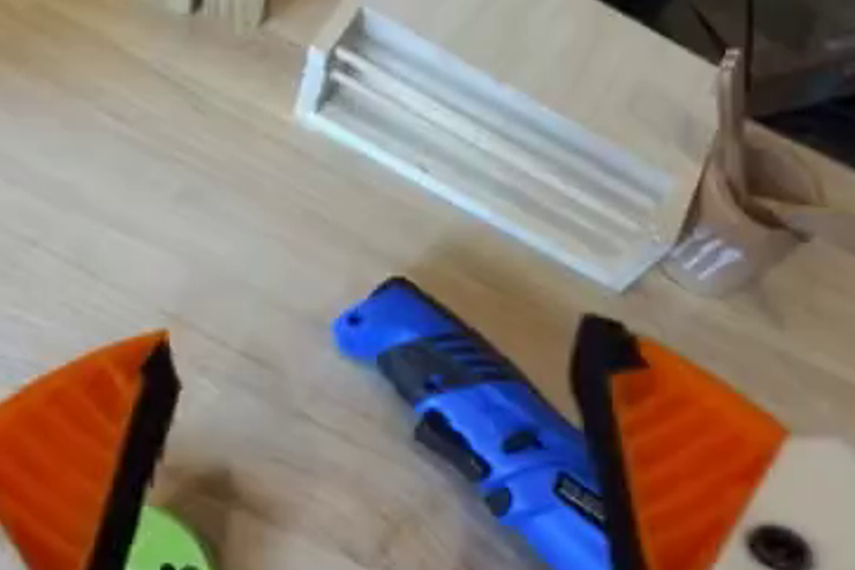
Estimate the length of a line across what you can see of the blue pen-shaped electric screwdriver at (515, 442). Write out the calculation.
Real size ≈ 4.4 cm
Endpoints: (475, 483), (550, 409)
Apparent size = √((550 - 475)² + (483 - 409)²) = 105 px
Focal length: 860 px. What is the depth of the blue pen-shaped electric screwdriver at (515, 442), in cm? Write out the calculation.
Distance = focal length · real size / apparent size = 860 · 4.4 / 105 = 36.0 cm
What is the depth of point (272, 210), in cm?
42.0
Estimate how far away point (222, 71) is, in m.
0.449
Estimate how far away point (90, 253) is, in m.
0.392
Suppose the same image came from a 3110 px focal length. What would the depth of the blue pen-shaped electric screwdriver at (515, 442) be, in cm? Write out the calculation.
Distance = focal length · real size / apparent size = 3110 · 4.4 / 105 = 130.3 cm
